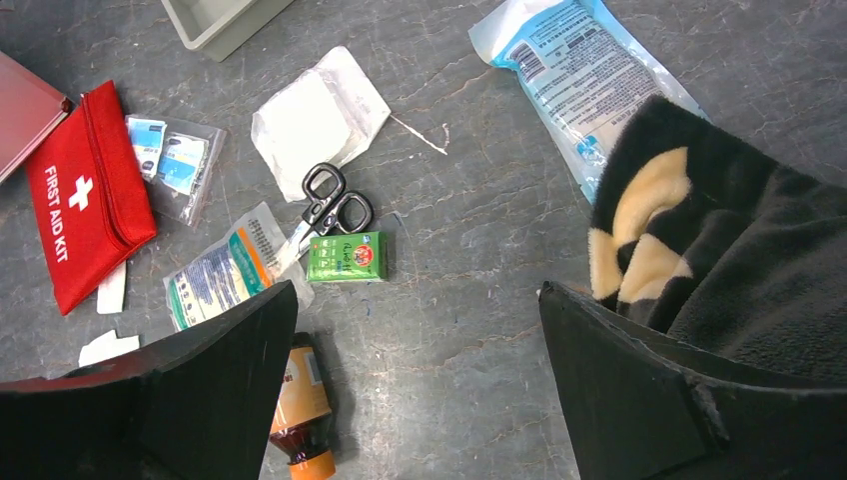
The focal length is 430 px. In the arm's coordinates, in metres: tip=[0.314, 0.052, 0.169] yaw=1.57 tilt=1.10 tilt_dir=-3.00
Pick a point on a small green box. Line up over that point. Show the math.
Small green box: pixel (345, 255)
Spot straight below the gripper: (482, 308)
Offset right in the picture ≈ -0.096 m
Offset up in the picture ≈ 0.038 m
Picture right, in the arm's axes = (cos(yaw), sin(yaw)) = (cos(1.57), sin(1.57)) = (0.001, 1.000)
Picture up, in the arm's axes = (-sin(yaw), cos(yaw)) = (-1.000, 0.001)
Move = offset right × picture right + offset up × picture up = -0.096 × (0.001, 1.000) + 0.038 × (-1.000, 0.001) = (-0.038, -0.096) m
Target = tip + move = (0.314, 0.052) + (-0.038, -0.096) = (0.276, -0.044) m
Length of the move = √((-0.038)² + (-0.096)²) = 0.103 m
Lined up to begin with (within 0.02 m)? 0.103 ≥ 0.02, so no
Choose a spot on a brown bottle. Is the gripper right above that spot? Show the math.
Brown bottle: pixel (304, 414)
Spot straight below the gripper: (482, 308)
Offset right in the picture ≈ -0.115 m
Offset up in the picture ≈ -0.070 m
Picture right, in the arm's axes = (cos(yaw), sin(yaw)) = (cos(1.57), sin(1.57)) = (0.001, 1.000)
Picture up, in the arm's axes = (-sin(yaw), cos(yaw)) = (-1.000, 0.001)
Move = offset right × picture right + offset up × picture up = -0.115 × (0.001, 1.000) + (-0.070) × (-1.000, 0.001) = (0.070, -0.115) m
Target = tip + move = (0.314, 0.052) + (0.070, -0.115) = (0.384, -0.063) m
Length of the move = √(0.070² + (-0.115)²) = 0.135 m
Lined up (within 0.02 m)? 0.135 ≥ 0.02, so no
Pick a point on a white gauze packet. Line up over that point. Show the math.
White gauze packet: pixel (322, 117)
Spot straight below the gripper: (482, 308)
Offset right in the picture ≈ -0.123 m
Offset up in the picture ≈ 0.152 m
Picture right, in the arm's axes = (cos(yaw), sin(yaw)) = (cos(1.57), sin(1.57)) = (0.001, 1.000)
Picture up, in the arm's axes = (-sin(yaw), cos(yaw)) = (-1.000, 0.001)
Move = offset right × picture right + offset up × picture up = -0.123 × (0.001, 1.000) + 0.152 × (-1.000, 0.001) = (-0.152, -0.123) m
Target = tip + move = (0.314, 0.052) + (-0.152, -0.123) = (0.162, -0.071) m
Length of the move = √((-0.152)² + (-0.123)²) = 0.196 m
Lined up to begin with (within 0.02 m)? 0.196 ≥ 0.02, so no
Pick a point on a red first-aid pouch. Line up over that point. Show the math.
Red first-aid pouch: pixel (86, 184)
Spot straight below the gripper: (482, 308)
Offset right in the picture ≈ -0.369 m
Offset up in the picture ≈ 0.118 m
Picture right, in the arm's axes = (cos(yaw), sin(yaw)) = (cos(1.57), sin(1.57)) = (0.001, 1.000)
Picture up, in the arm's axes = (-sin(yaw), cos(yaw)) = (-1.000, 0.001)
Move = offset right × picture right + offset up × picture up = -0.369 × (0.001, 1.000) + 0.118 × (-1.000, 0.001) = (-0.118, -0.369) m
Target = tip + move = (0.314, 0.052) + (-0.118, -0.369) = (0.196, -0.317) m
Length of the move = √((-0.118)² + (-0.369)²) = 0.387 m
Lined up to begin with (within 0.02 m)? 0.387 ≥ 0.02, so no
